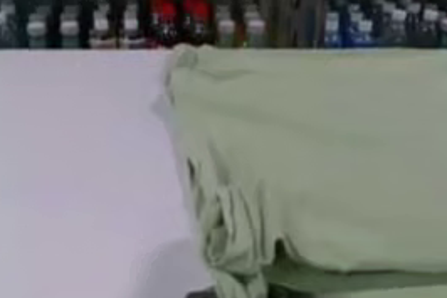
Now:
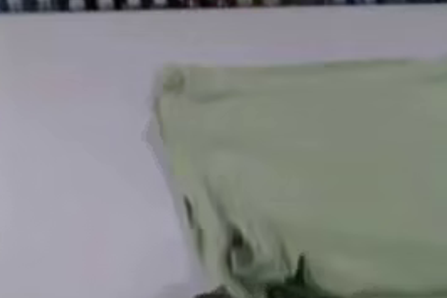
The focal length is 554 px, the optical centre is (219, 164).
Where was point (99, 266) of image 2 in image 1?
out of view
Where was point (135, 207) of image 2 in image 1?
out of view
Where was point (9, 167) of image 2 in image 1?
out of view
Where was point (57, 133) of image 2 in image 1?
out of view
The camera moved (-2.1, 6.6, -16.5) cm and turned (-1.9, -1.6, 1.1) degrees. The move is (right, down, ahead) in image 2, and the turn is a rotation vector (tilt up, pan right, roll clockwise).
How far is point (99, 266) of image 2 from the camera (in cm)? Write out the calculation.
In image 1: out of view, so can't triangulate
Estimated depth ≈ 29.7 cm
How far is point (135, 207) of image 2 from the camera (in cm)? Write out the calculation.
In image 1: out of view, so can't triangulate
Estimated depth ≈ 33.8 cm
